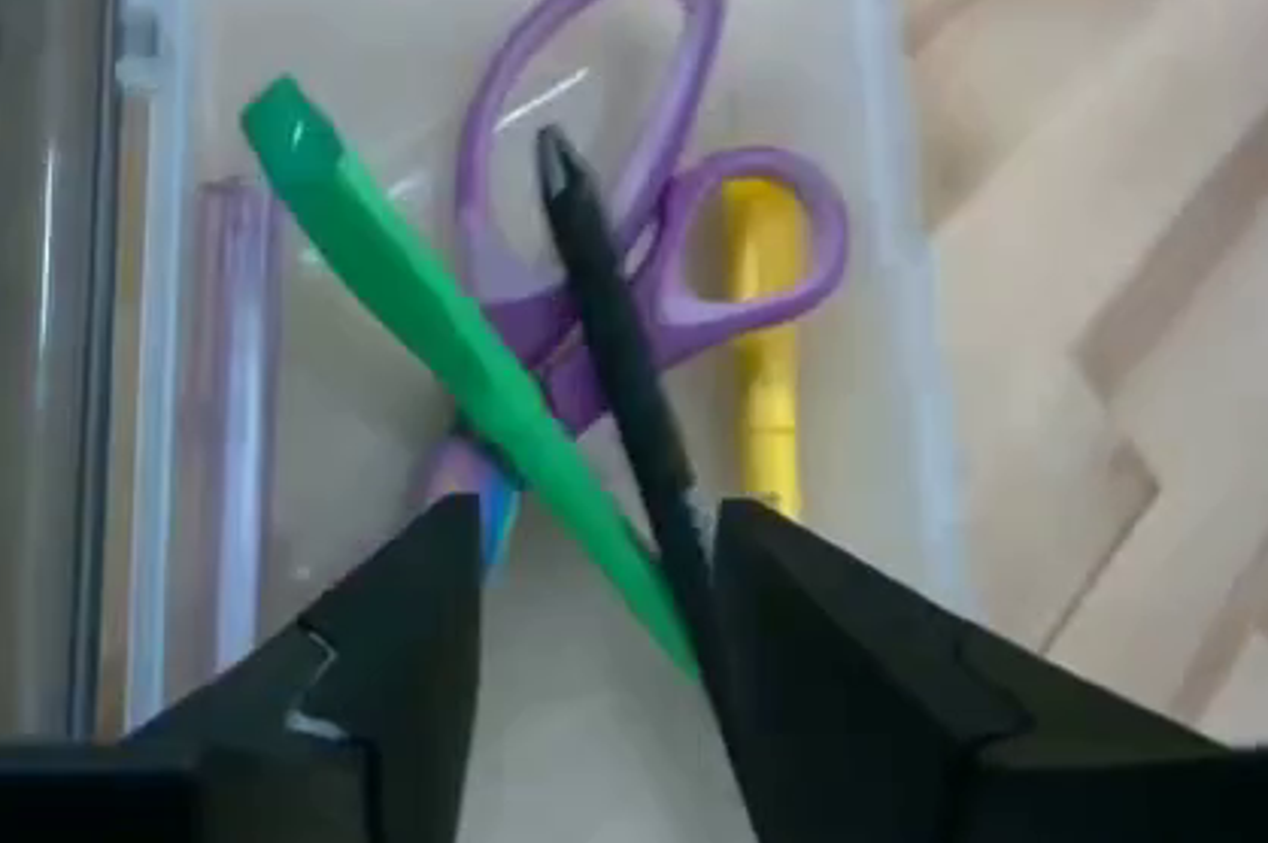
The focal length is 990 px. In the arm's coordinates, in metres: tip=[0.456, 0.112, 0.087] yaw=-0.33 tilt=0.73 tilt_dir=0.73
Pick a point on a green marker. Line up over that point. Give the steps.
Green marker: at (386, 265)
Where the gripper would land: (417, 577)
Error right in the picture ≈ -0.017 m
Error up in the picture ≈ 0.043 m
Picture right, in the arm's axes = (cos(yaw), sin(yaw)) = (cos(-0.33), sin(-0.33)) = (0.946, -0.324)
Picture up, in the arm's axes = (-sin(yaw), cos(yaw)) = (0.324, 0.946)
Move = error right × picture right + error up × picture up = -0.017 × (0.946, -0.324) + 0.043 × (0.324, 0.946) = (-0.002, 0.046) m
Target = tip + move = (0.456, 0.112) + (-0.002, 0.046) = (0.454, 0.158) m
Distance to move = √((-0.002)² + 0.046²) = 0.046 m
Lined up already (within 0.02 m)? 0.046 ≥ 0.02, so no
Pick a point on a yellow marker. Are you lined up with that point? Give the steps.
Yellow marker: at (762, 216)
Where the gripper would land: (417, 577)
Error right in the picture ≈ 0.061 m
Error up in the picture ≈ 0.069 m
Picture right, in the arm's axes = (cos(yaw), sin(yaw)) = (cos(-0.33), sin(-0.33)) = (0.946, -0.324)
Picture up, in the arm's axes = (-sin(yaw), cos(yaw)) = (0.324, 0.946)
Move = error right × picture right + error up × picture up = 0.061 × (0.946, -0.324) + 0.069 × (0.324, 0.946) = (0.080, 0.046) m
Target = tip + move = (0.456, 0.112) + (0.080, 0.046) = (0.536, 0.158) m
Distance to move = √(0.080² + 0.046²) = 0.092 m
Lined up (within 0.02 m)? 0.092 ≥ 0.02, so no
